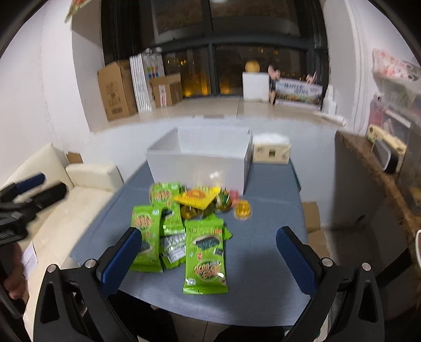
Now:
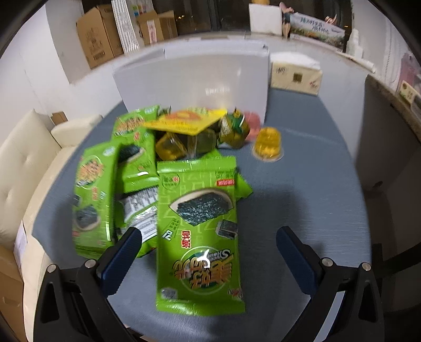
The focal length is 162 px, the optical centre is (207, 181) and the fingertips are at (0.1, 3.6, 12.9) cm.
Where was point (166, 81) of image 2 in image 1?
[183, 167]
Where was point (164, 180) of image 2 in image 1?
[189, 230]
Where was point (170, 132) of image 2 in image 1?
[190, 205]
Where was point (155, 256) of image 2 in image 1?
[184, 265]
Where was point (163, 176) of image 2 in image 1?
[188, 228]
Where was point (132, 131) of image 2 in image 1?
[165, 200]
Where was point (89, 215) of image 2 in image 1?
[144, 246]
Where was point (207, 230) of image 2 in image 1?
[209, 252]
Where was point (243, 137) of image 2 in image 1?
[228, 207]
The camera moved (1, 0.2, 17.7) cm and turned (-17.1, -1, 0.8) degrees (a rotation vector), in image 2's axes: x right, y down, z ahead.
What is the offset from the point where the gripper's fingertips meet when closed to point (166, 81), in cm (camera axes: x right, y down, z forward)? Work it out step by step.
Same point in image 1: (183, 167)
Lens distortion: too large to triangulate
Estimated depth ≈ 22.5 cm
Right of the camera ≈ -6.7 cm
Down from the camera ≈ -16.6 cm
Offset = (right, down, depth) − fingertips = (-6.7, -16.6, 22.5) − (0.1, 3.6, 12.9) = (-6.8, -20.2, 9.6) cm
Would closing now pinch that exact spot? no
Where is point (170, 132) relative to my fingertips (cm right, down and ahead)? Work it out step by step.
Same point in image 1: (190, 205)
Lens distortion: small
Without the rotation = (190, 205) rotated by (17.1, 1, -0.8) degrees = (193, 157)
Disparity in y = 157 − 132 = 25 px
Pixels from centre = 157 − 181 = -24 px
Depth = (focal length × move down − pixels from centre × move ahead) / disparity = (162 × 0.2 − (-24) × 17.7) / 25 = (32.4 − (-424.8)) / 25 = 457.2 / 25 = 18.3 cm
Right of the camera ≈ -4.4 cm
Down from the camera ≈ -5.9 cm
Offset = (right, down, depth) − fingertips = (-4.4, -5.9, 18.3) − (0.1, 3.6, 12.9) = (-4.5, -9.5, 5.4) cm
Would closing now pinch that exact spot? no
